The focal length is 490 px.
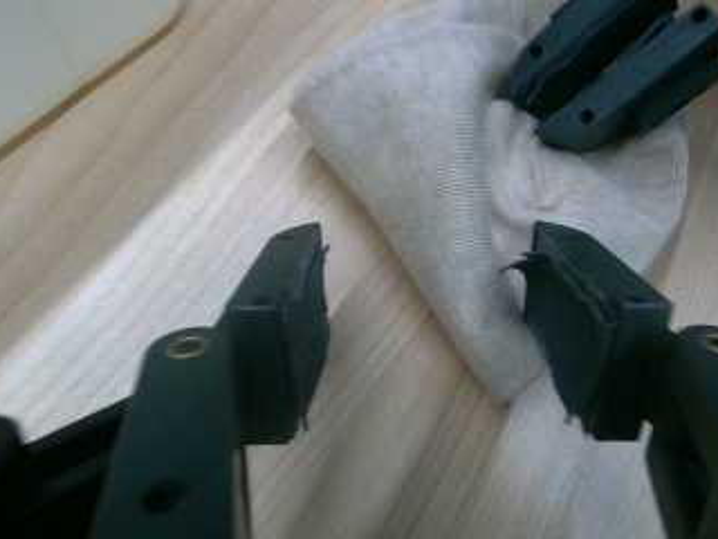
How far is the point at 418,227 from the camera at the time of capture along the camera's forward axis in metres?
0.103

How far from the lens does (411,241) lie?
4.07 inches

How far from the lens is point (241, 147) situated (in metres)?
0.135

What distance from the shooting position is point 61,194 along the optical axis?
0.415 ft

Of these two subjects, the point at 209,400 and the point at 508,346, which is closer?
the point at 209,400

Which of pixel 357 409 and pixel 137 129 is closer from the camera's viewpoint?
pixel 357 409

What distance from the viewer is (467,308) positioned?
0.095m

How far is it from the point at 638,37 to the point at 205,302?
0.391ft

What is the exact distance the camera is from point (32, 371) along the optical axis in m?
0.106

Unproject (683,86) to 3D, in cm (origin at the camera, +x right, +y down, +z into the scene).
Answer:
(7.0, -3.9, 9.9)

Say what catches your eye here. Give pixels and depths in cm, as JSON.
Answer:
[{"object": "sock", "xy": [422, 144], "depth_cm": 10.5}]

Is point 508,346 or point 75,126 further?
point 75,126

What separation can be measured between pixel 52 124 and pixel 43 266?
0.145ft

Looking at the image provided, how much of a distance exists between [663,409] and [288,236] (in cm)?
6.9

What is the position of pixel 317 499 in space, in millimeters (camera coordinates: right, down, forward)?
(-8, 45, 96)

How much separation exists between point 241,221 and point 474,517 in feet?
0.283

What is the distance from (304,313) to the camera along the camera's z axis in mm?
79

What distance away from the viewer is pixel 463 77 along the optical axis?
10.6 centimetres
